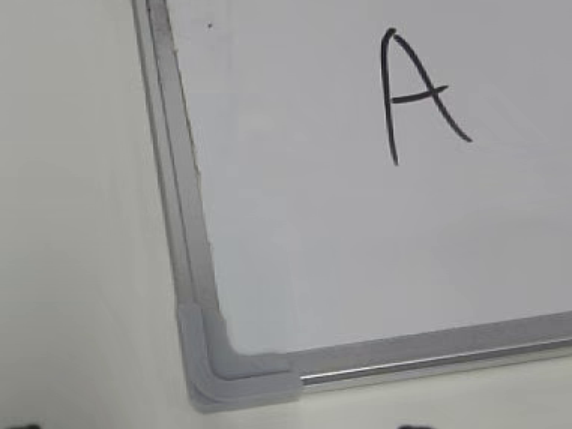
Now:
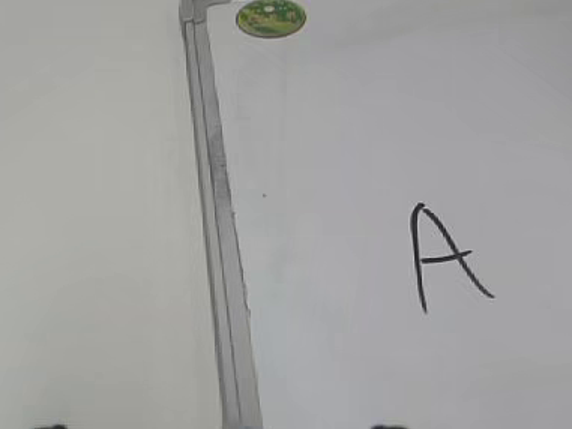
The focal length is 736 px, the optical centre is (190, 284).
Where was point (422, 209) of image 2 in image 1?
[393, 35]
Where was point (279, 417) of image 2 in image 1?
[237, 294]
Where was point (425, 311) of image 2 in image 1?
[395, 160]
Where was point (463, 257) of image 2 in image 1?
[438, 93]
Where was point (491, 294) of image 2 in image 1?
[469, 138]
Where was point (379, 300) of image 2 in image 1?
[344, 151]
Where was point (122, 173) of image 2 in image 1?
[40, 3]
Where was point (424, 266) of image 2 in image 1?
[394, 106]
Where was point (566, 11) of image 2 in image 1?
out of view
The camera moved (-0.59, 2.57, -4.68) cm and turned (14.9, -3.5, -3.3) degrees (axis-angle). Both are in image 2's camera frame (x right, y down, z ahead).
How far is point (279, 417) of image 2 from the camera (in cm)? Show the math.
In image 1: (237, 294)
Lens distortion: small
Corrected for the turn = (237, 294) rotated by (-14.9, 3.5, 3.3) degrees = (279, 495)
Parallax in y = 495 - 417 = 78 px
Pixels from centre = 495 - 284 = 211 px
Depth = (focal length · move down - pixels from centre · move ahead) / parallax = (736 · 2.57 - 211 · (-4.68)) / 78 = (1891.52 - (-987.48)) / 78 = 2879 / 78 = 36.9 cm
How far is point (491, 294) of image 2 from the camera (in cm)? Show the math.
In image 1: (469, 138)
Lens distortion: small
Corrected for the turn = (469, 138) rotated by (-14.9, 3.5, 3.3) degrees = (520, 348)
Parallax in y = 348 - 294 = 54 px
Pixels from centre = 348 - 284 = 64 px
Depth = (focal length · move down - pixels from centre · move ahead) / parallax = (736 · 2.57 - 64 · (-4.68)) / 54 = (1891.52 - (-299.52)) / 54 = 2191.04 / 54 = 40.6 cm
